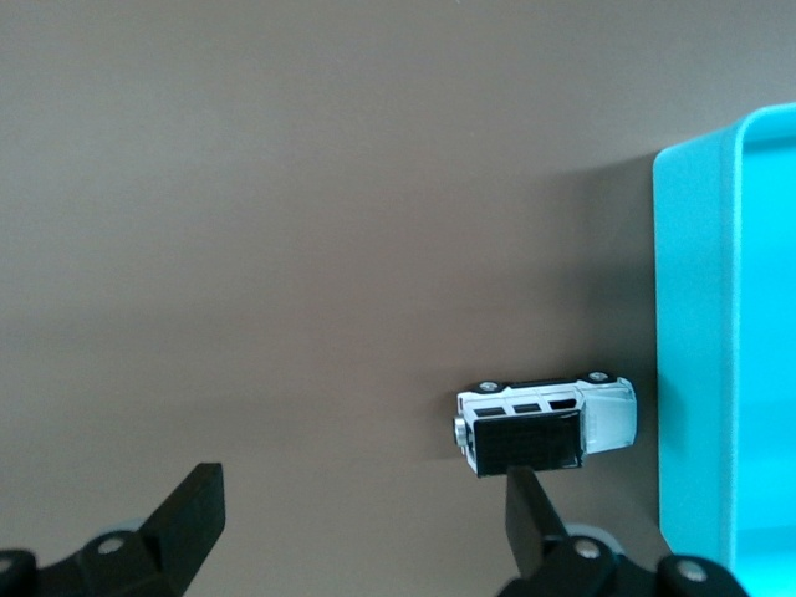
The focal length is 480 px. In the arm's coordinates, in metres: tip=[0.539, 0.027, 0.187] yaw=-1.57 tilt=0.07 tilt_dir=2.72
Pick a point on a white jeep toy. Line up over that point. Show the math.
White jeep toy: pixel (545, 423)
Where the gripper would land: (391, 334)
Error right in the image ~ 0.102 m
Error up in the image ~ -0.050 m
Image right, in the arm's axes = (cos(yaw), sin(yaw)) = (cos(-1.57), sin(-1.57)) = (0.001, -1.000)
Image up, in the arm's axes = (-sin(yaw), cos(yaw)) = (1.000, 0.001)
Move = error right * image right + error up * image up = 0.102 * (0.001, -1.000) + (-0.050) * (1.000, 0.001) = (-0.050, -0.102) m
Target = tip + move = (0.539, 0.027) + (-0.050, -0.102) = (0.489, -0.075) m
Length of the move = sqrt((-0.050)**2 + (-0.102)**2) = 0.114 m
Already lined up (within 0.02 m)? 0.114 >= 0.02, so no
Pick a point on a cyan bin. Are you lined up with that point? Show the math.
Cyan bin: pixel (725, 183)
Where the gripper would land: (391, 334)
Error right in the image ~ 0.155 m
Error up in the image ~ 0.099 m
Image right, in the arm's axes = (cos(yaw), sin(yaw)) = (cos(-1.57), sin(-1.57)) = (0.001, -1.000)
Image up, in the arm's axes = (-sin(yaw), cos(yaw)) = (1.000, 0.001)
Move = error right * image right + error up * image up = 0.155 * (0.001, -1.000) + 0.099 * (1.000, 0.001) = (0.099, -0.155) m
Target = tip + move = (0.539, 0.027) + (0.099, -0.155) = (0.638, -0.128) m
Length of the move = sqrt(0.099**2 + (-0.155)**2) = 0.184 m
Lined up (within 0.02 m)? 0.184 >= 0.02, so no
